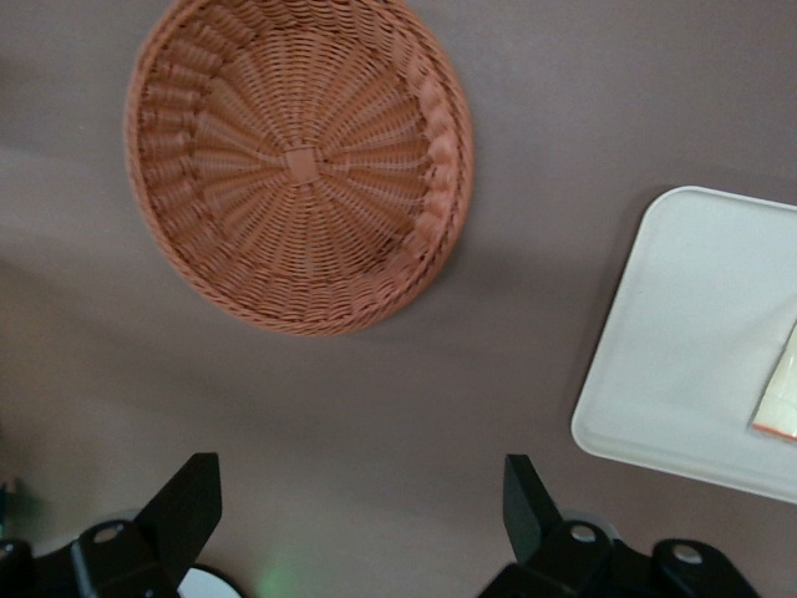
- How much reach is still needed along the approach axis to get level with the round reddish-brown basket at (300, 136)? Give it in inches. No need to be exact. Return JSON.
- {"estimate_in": 12}
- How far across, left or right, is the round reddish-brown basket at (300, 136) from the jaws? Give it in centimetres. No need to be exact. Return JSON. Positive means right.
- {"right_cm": -8}
